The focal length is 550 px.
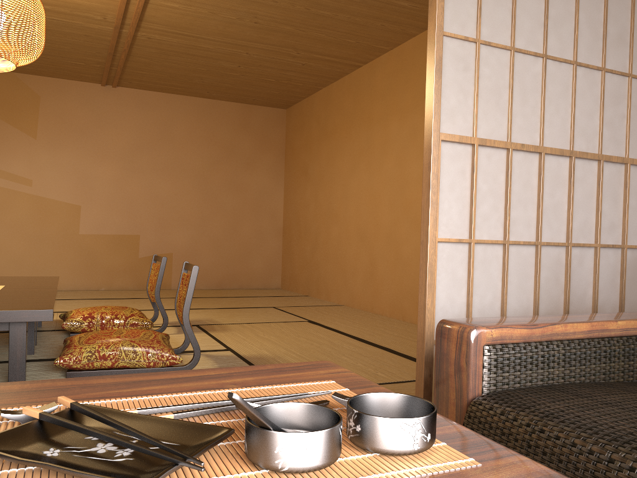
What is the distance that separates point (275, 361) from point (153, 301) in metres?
1.48

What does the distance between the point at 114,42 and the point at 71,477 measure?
545cm

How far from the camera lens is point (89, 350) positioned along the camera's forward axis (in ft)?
8.63

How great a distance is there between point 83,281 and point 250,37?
363 centimetres

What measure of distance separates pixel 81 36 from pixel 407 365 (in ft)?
13.9

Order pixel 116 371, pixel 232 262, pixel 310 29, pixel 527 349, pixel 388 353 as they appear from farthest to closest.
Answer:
pixel 232 262, pixel 310 29, pixel 388 353, pixel 116 371, pixel 527 349

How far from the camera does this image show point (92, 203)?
668cm

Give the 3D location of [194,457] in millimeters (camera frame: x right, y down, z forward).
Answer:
(-96, 161, 429)

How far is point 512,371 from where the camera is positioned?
115 centimetres

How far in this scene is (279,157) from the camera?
7.66 metres

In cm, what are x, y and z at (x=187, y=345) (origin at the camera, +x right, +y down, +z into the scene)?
(-77, 56, 323)

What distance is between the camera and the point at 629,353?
130 cm

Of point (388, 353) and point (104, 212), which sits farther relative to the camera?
point (104, 212)

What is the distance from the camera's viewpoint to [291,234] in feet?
24.3

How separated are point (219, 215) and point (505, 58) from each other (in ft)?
15.7

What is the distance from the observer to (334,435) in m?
0.45

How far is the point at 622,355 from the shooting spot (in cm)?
129

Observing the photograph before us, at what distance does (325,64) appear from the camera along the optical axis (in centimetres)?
566

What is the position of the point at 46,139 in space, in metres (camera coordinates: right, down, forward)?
(-3.18, -1.29, 6.45)

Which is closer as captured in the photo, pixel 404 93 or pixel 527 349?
pixel 527 349

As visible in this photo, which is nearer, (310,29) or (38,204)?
(310,29)

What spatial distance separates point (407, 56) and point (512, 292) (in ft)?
8.88

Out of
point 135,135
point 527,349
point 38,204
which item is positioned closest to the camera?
point 527,349
